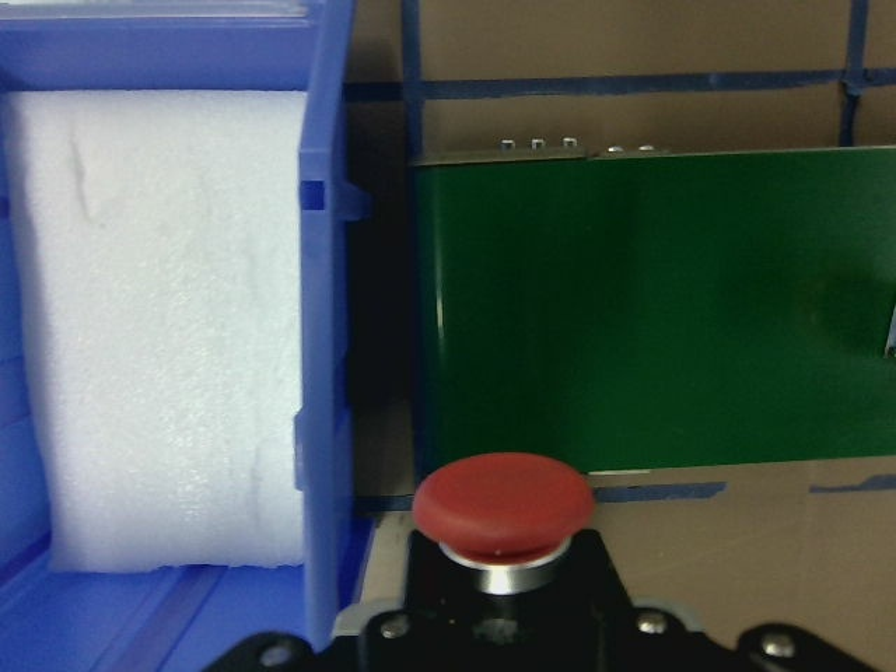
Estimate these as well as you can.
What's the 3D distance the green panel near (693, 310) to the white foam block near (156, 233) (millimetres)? 272 millimetres
